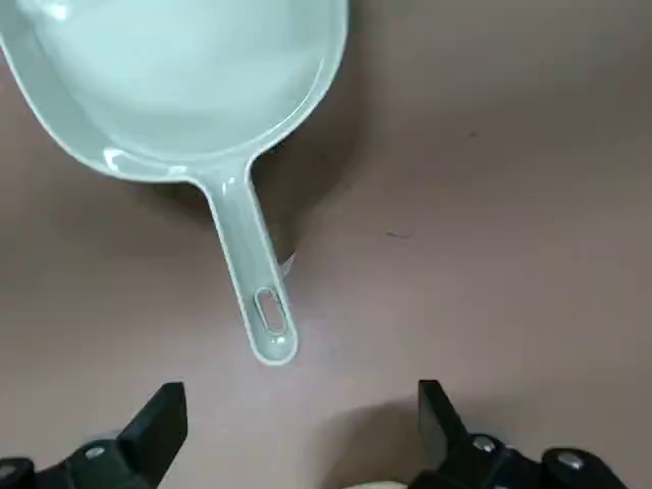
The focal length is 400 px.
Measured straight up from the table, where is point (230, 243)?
6 centimeters
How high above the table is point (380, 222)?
0 centimeters
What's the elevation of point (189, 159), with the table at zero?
2 centimeters
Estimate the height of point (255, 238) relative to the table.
6 centimeters
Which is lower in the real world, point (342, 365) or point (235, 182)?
point (342, 365)
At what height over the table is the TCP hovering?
17 centimeters
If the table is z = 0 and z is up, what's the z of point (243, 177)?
5 centimeters
